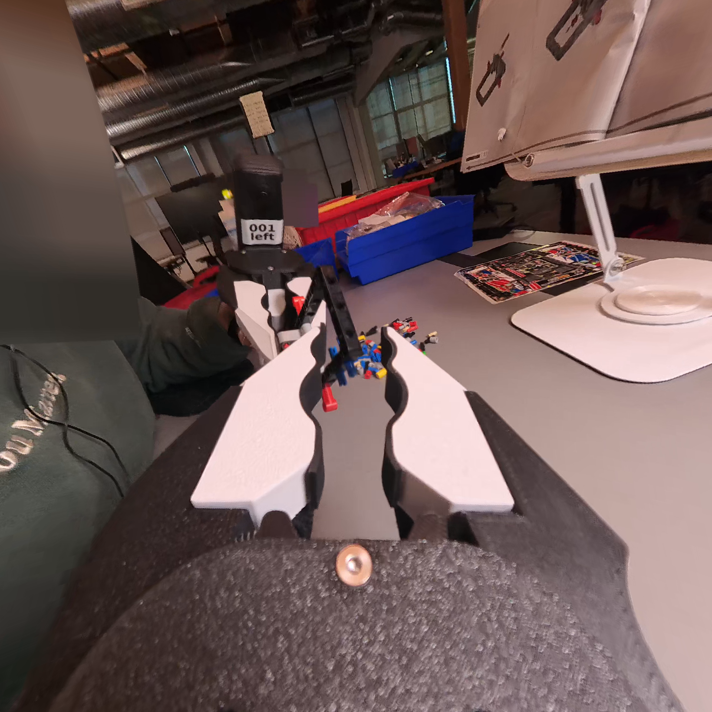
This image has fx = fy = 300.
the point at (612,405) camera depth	8.9 in
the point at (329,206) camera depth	51.1 in
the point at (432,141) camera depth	178.5 in
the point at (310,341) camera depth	4.6 in
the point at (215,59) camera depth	154.1 in
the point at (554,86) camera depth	11.0 in
